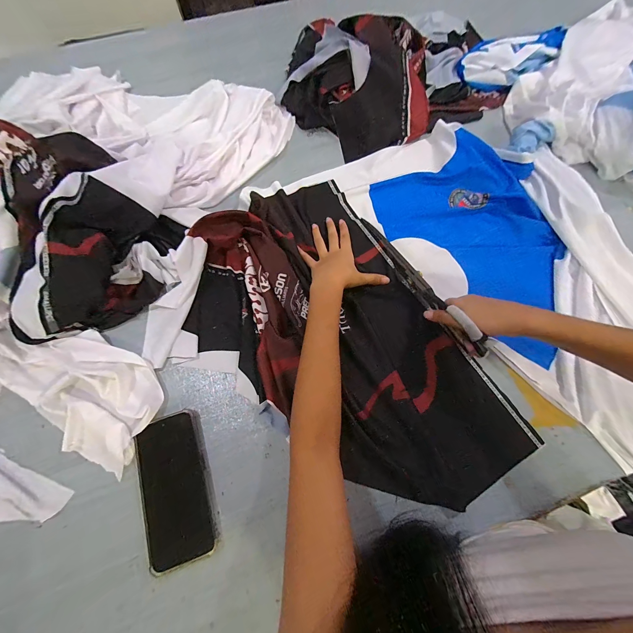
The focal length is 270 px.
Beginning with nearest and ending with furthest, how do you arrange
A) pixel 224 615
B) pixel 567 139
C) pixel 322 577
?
pixel 322 577, pixel 224 615, pixel 567 139

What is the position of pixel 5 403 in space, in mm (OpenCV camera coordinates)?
(-441, 123, 380)

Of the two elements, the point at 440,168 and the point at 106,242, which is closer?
the point at 106,242

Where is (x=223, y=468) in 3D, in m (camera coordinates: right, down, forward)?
(-0.124, 0.204, 0.359)

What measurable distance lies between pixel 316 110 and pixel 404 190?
24.9cm

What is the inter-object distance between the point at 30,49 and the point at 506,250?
5.391 ft

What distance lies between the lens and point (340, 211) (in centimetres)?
49.7

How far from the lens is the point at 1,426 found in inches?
14.59

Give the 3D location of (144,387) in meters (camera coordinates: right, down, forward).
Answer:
(-0.251, 0.104, 0.390)

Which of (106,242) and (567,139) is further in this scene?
(567,139)

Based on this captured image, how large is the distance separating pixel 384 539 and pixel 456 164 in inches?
24.52

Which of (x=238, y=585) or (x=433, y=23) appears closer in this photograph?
(x=238, y=585)

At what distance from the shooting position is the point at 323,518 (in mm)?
244

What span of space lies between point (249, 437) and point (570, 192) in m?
0.665

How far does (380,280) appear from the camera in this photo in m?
0.442

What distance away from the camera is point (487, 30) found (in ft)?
3.954

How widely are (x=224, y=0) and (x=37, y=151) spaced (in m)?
1.835

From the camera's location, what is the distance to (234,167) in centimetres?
50.8

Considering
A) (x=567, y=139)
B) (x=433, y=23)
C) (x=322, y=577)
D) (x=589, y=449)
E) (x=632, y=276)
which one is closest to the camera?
(x=322, y=577)

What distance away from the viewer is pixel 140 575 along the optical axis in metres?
0.319

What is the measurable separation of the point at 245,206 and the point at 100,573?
55.3cm

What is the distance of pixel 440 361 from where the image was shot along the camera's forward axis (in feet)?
1.326

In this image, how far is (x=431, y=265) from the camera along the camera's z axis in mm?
463
